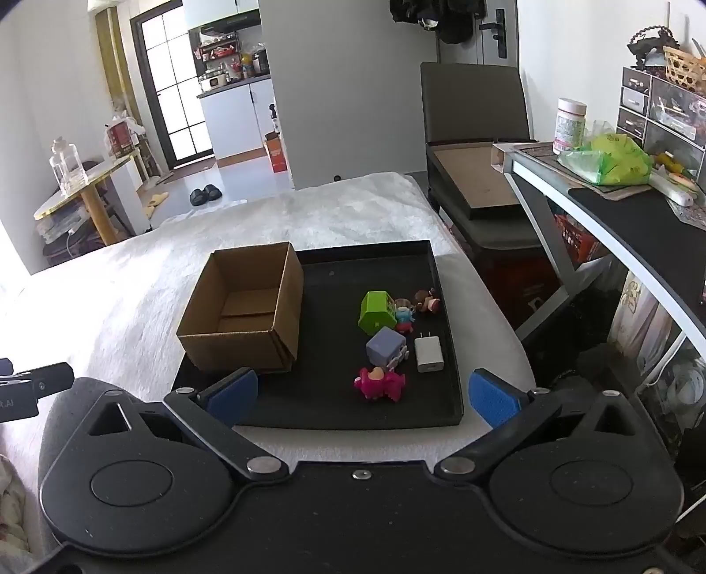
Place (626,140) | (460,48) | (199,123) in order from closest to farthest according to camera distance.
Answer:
(626,140), (460,48), (199,123)

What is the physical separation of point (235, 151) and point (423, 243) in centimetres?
244.0

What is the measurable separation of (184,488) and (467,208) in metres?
0.696

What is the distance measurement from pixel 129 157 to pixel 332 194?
771mm

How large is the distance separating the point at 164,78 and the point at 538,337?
3.330 meters

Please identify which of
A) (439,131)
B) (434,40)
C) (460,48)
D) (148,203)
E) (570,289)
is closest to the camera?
(570,289)

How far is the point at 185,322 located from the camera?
1.288 feet

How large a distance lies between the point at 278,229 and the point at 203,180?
2.039 m

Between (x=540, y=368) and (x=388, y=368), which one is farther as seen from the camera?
(x=540, y=368)

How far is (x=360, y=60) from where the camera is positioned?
1292 mm

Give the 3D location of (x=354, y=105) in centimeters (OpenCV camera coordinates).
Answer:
(-4.2, -90.3, 143.9)

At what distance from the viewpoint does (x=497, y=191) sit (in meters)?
0.716

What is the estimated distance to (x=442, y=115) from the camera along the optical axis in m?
0.817

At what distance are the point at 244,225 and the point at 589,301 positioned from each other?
0.835 m

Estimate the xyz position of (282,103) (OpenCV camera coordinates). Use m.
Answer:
(-0.386, -0.890, 1.371)

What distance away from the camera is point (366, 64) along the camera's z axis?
131.0cm

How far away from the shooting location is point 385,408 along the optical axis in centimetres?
36.6

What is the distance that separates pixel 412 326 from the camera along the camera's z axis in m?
0.451

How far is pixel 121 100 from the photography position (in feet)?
6.618

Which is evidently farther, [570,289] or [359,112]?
[359,112]

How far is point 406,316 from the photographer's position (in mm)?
445

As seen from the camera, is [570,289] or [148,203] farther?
[148,203]

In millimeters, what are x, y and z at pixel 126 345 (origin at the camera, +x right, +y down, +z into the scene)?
(-425, 100, 475)
